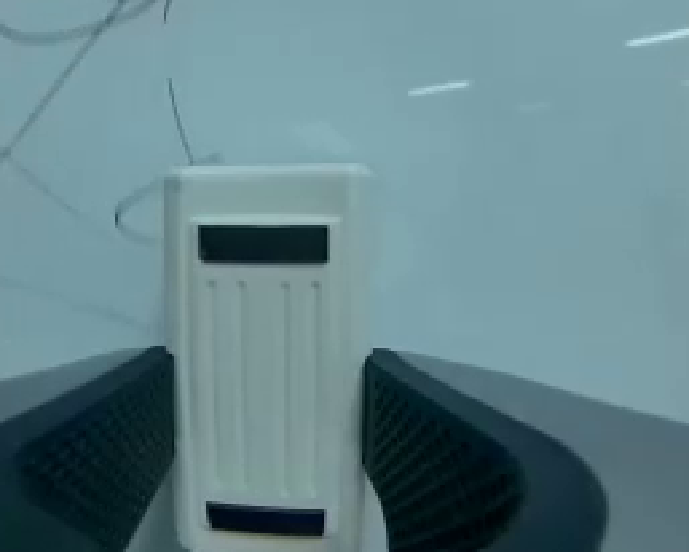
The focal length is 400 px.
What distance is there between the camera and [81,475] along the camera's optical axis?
6.4cm

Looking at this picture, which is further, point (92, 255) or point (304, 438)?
point (92, 255)

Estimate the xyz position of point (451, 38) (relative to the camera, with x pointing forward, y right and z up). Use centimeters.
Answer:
(11.7, 3.8, 7.5)

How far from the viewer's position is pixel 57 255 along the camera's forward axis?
129mm

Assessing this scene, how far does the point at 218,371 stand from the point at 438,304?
0.241 ft

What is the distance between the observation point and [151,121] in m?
0.119

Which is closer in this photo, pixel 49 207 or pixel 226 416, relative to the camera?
pixel 226 416

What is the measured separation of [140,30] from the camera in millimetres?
110

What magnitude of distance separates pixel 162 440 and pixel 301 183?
7.3cm

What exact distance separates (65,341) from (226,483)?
0.284 ft

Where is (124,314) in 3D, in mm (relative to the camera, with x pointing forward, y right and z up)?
(135, -77, -17)

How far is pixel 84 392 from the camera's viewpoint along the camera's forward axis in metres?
0.072

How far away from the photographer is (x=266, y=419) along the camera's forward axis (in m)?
0.101

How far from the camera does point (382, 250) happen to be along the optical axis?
132mm

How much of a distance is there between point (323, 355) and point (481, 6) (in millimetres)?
120

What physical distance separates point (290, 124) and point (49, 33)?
0.102 metres

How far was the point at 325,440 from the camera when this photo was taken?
0.338 ft

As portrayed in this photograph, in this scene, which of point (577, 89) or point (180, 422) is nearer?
point (180, 422)

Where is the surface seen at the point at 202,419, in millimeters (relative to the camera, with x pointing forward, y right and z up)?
(101, -35, -38)

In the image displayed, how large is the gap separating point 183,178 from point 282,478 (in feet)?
0.262

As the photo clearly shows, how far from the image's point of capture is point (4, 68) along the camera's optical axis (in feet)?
0.359
